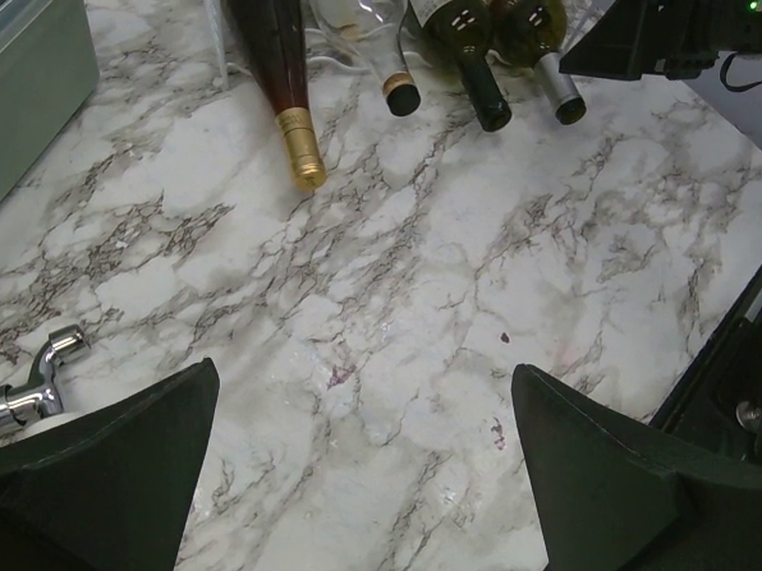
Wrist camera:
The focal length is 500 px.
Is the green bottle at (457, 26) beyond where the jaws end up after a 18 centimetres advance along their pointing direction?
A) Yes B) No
A
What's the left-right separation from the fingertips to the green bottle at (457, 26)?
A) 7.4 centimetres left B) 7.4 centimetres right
B
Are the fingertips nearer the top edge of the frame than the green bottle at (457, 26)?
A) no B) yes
A
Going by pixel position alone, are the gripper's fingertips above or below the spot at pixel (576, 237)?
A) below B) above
A
